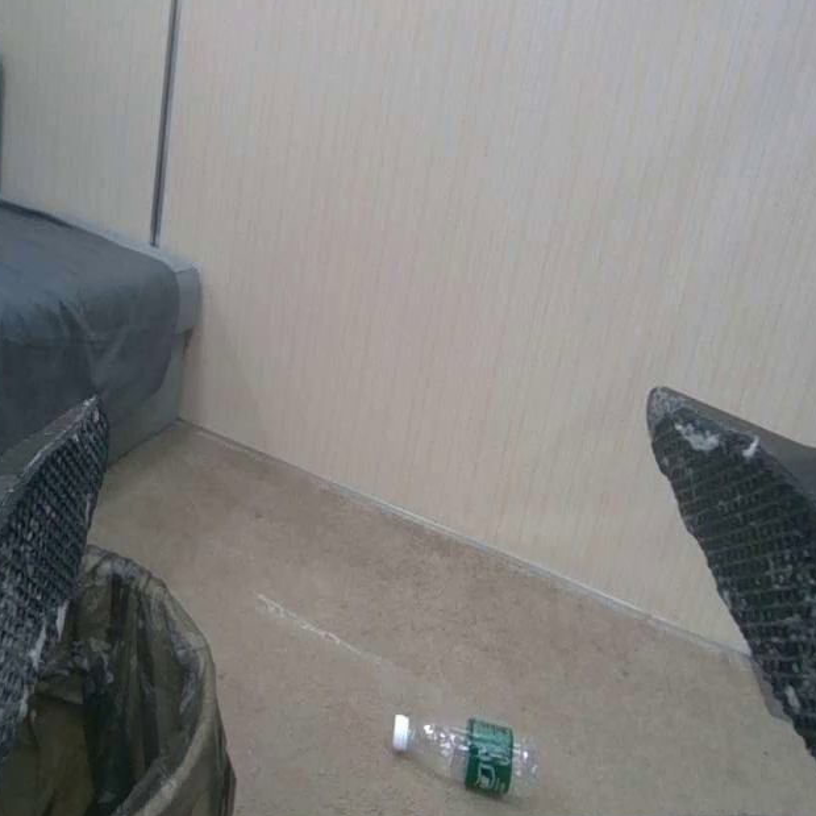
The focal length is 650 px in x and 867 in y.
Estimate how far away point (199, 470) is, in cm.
133.9
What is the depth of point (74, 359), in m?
1.036
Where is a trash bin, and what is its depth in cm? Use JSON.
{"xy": [119, 752], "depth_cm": 53.1}
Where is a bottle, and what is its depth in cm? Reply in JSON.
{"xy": [478, 756], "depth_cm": 79.2}
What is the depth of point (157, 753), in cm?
51.2
